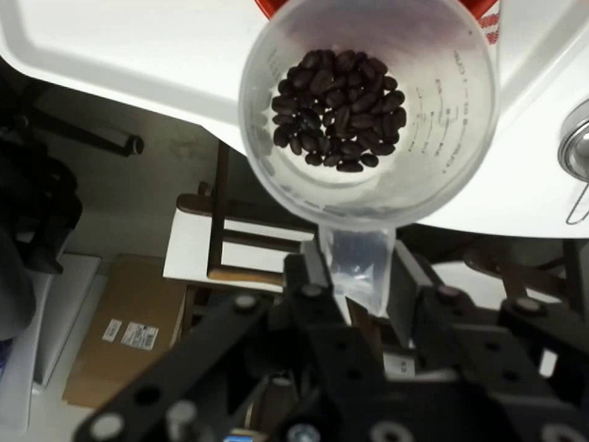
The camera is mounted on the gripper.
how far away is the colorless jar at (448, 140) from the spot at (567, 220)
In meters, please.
About 0.427 m

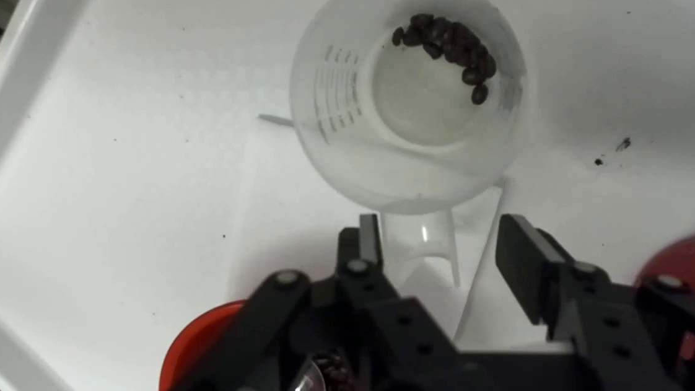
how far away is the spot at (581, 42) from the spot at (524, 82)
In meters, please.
About 0.030 m

